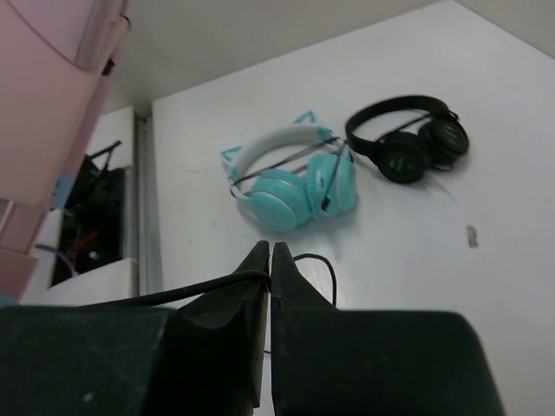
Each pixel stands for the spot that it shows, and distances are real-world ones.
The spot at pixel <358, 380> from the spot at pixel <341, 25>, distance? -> 32.1 inches.
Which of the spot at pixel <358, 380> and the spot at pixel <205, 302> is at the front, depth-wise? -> The spot at pixel <358, 380>.
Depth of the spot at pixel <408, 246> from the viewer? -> 16.2 inches.
